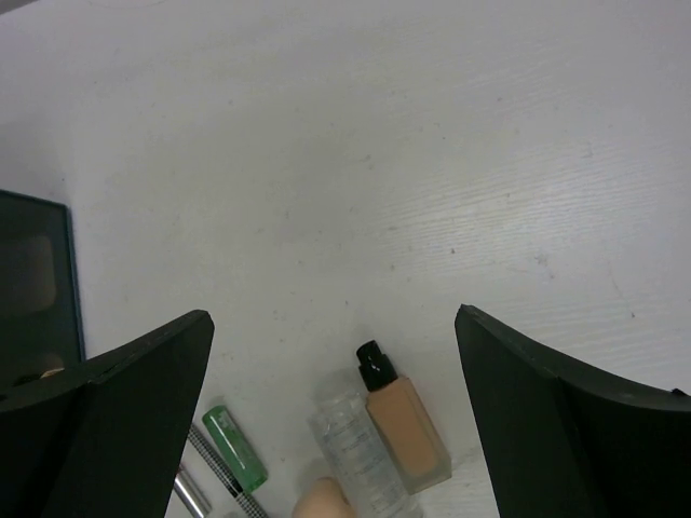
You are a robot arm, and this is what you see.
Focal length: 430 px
[request] Distance of the black cap at 373,364 from camera < 120 mm? (Y/N)
[reply] N
[request] Is the surface at 192,101 nearer the camera than the surface at 623,108, or is it the reverse? Reply in plain English.
[reply] the surface at 623,108
[request] If you measured straight from the black cap at 373,364 to the surface at 260,464 with a ruler, what would you get? A rough figure will do. Reply in plain English.
[reply] My estimate is 124 mm.
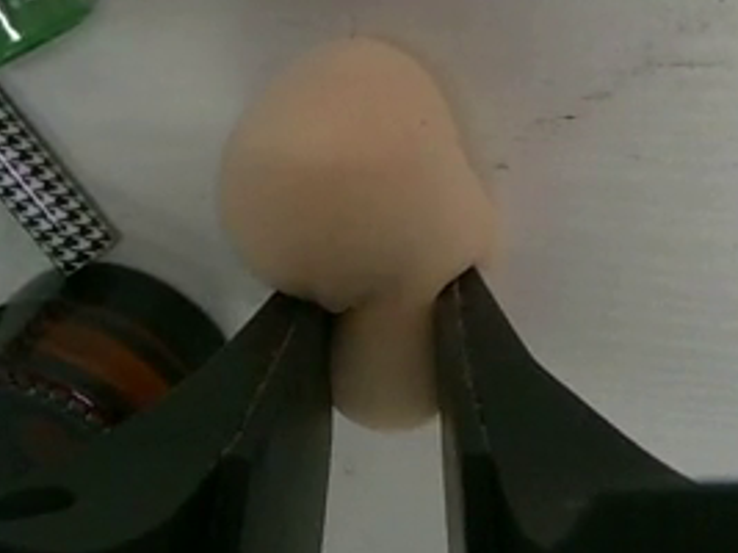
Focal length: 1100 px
[request] Distance of the peach sponge at 355,203 from camera < 110 mm? (Y/N)
[reply] N
[request] Is the surface at 167,438 nearer the camera than the surface at 377,92, or is it the reverse? Reply in plain English.
[reply] the surface at 167,438
[request] If you measured straight from the surface at 125,493 to the surface at 172,410 with a ruler, what would you get? A rough figure will do. Reply in plain English.
[reply] My estimate is 19 mm.
